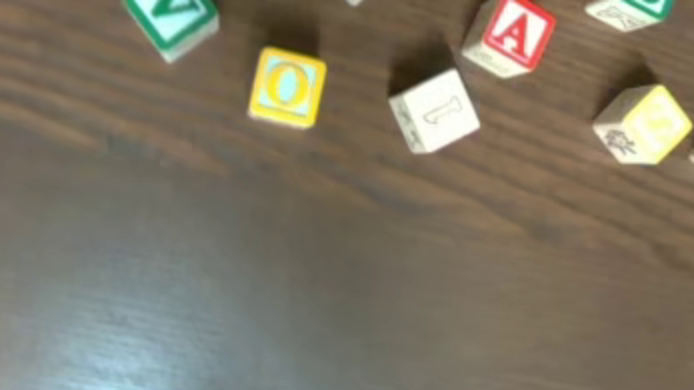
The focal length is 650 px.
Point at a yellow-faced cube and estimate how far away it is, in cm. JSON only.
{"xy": [643, 125], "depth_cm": 32.7}
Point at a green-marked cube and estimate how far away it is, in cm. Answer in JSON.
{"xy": [173, 11], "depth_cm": 27.7}
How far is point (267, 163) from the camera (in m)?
0.321
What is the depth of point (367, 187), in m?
0.333
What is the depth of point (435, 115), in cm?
30.4
